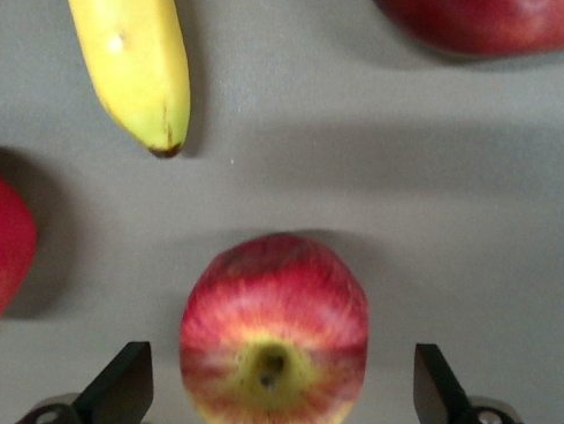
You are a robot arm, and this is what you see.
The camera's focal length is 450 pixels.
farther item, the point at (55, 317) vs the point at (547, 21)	the point at (55, 317)
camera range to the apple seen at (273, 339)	14.1 cm
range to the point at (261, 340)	14.1 cm
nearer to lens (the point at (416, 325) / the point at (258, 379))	the point at (258, 379)
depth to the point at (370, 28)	17.6 cm
